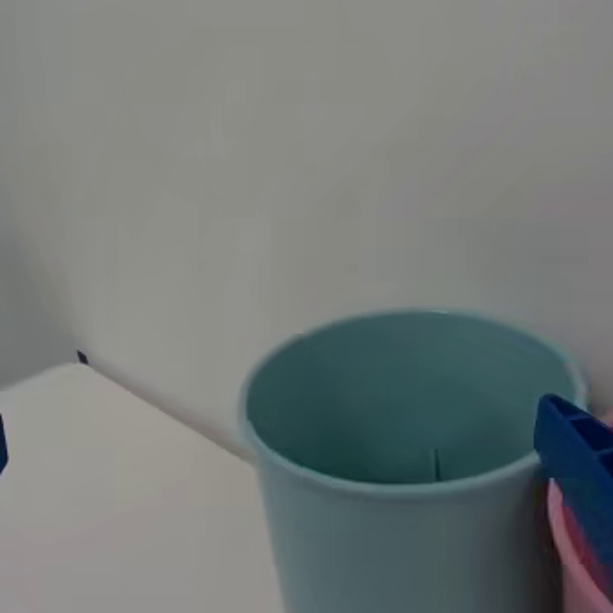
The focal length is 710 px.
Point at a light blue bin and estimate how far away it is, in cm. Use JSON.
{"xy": [404, 512], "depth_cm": 27.5}
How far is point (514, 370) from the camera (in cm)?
38.4
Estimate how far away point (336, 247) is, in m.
0.502
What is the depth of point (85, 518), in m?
0.618
